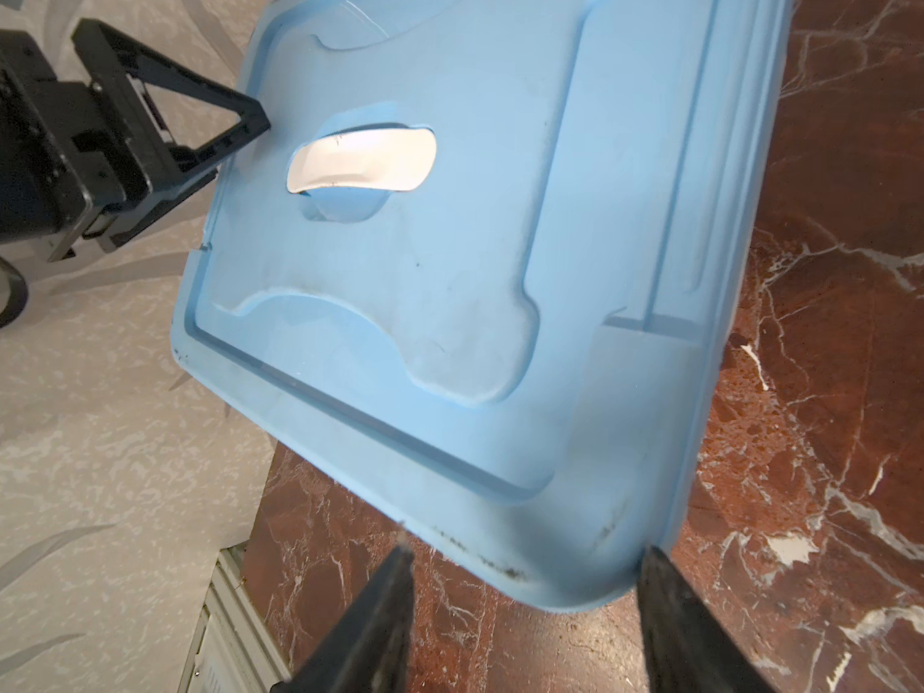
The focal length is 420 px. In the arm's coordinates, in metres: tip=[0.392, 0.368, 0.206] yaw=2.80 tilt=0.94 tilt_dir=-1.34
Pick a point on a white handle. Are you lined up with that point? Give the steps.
White handle: pixel (363, 160)
Going straight down, the gripper lands at: (547, 553)
Offset right in the image ≈ -0.083 m
Offset up in the image ≈ 0.139 m
Image right, in the arm's axes = (cos(yaw), sin(yaw)) = (cos(2.80), sin(2.80)) = (-0.942, 0.335)
Image up, in the arm's axes = (-sin(yaw), cos(yaw)) = (-0.335, -0.942)
Move = offset right × image right + offset up × image up = -0.083 × (-0.942, 0.335) + 0.139 × (-0.335, -0.942) = (0.032, -0.159) m
New position = tip + move = (0.392, 0.368) + (0.032, -0.159) = (0.424, 0.209) m
Distance to move = √(0.032² + (-0.159)²) = 0.162 m
Lined up (within 0.02 m)? 0.162 ≥ 0.02, so no
